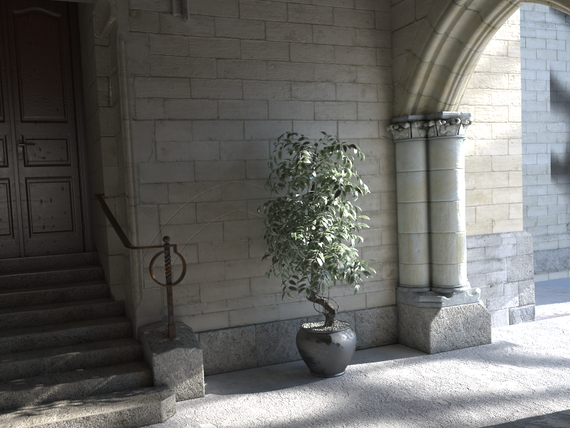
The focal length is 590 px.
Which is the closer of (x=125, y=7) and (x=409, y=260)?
(x=125, y=7)

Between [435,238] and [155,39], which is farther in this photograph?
[435,238]

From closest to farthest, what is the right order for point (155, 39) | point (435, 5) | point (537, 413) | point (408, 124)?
point (537, 413)
point (155, 39)
point (435, 5)
point (408, 124)

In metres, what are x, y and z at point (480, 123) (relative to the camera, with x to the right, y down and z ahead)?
(1.60, -0.74, 4.94)

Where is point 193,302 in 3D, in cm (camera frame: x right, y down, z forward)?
(-61, 59, 392)

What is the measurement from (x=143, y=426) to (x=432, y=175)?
267cm

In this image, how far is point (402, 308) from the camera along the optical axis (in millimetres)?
4531

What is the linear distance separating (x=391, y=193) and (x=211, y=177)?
1.45 m

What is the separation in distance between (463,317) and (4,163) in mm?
3669

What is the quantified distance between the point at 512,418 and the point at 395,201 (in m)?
1.97

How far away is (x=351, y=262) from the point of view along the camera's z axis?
3.70 m

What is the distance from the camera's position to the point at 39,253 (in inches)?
181

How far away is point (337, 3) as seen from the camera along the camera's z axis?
4355mm

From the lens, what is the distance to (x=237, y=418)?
3.15 m

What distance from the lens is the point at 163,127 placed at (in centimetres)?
382

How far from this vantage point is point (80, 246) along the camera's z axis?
4.73m

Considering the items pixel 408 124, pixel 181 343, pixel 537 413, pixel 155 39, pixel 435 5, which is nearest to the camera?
pixel 537 413

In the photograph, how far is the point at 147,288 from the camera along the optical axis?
12.4 ft

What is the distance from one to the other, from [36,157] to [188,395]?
2.33 metres

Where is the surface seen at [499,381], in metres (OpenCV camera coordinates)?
(1.31, 1.02, 3.61)

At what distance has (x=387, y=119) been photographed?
14.9 ft

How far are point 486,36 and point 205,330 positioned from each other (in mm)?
2700

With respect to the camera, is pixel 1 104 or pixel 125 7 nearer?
pixel 125 7
